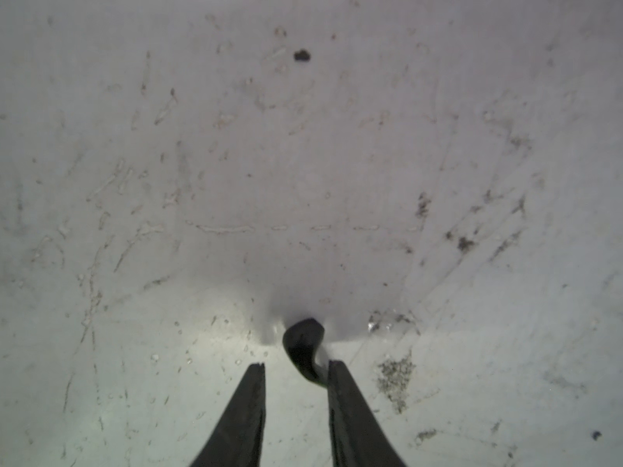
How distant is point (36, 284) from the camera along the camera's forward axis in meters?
0.094

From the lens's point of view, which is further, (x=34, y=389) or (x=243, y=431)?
(x=34, y=389)

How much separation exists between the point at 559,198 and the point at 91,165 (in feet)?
0.536

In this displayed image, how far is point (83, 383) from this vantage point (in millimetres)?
107

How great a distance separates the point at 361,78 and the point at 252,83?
0.114ft

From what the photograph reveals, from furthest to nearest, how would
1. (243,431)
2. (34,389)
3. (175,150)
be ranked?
1. (34,389)
2. (175,150)
3. (243,431)

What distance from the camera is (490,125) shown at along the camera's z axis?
9.0 cm

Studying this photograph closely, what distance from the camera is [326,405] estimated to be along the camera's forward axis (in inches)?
4.64

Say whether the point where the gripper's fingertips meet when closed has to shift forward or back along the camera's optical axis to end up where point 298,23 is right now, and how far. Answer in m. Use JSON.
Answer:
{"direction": "back", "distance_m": 0.018}

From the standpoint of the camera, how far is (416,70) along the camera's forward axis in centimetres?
8.3

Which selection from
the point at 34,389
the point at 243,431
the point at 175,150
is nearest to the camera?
the point at 243,431

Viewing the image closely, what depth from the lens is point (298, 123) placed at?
0.085m

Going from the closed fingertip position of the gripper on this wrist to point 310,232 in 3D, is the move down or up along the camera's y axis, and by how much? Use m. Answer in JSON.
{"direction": "up", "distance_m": 0.049}

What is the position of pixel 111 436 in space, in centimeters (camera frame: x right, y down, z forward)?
(-9.3, 8.8, 11.6)

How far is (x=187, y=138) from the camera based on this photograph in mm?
84

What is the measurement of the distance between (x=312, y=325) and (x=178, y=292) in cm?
5.4

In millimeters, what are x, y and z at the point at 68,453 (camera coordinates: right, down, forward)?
(-115, 97, 117)

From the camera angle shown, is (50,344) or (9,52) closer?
(9,52)

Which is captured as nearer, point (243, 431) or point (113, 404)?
point (243, 431)

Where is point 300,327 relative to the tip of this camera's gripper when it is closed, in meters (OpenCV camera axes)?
(0.002, -0.014, 0.008)

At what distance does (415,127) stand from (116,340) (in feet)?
0.448

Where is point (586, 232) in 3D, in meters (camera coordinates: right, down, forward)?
(0.100, -0.001, 0.103)

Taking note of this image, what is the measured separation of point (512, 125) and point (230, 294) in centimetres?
11.3

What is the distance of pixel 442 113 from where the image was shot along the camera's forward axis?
8.8 centimetres

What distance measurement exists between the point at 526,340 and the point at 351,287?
7.7 cm

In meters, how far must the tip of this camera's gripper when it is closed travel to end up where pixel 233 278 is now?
0.041

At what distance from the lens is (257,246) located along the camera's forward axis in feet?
0.314
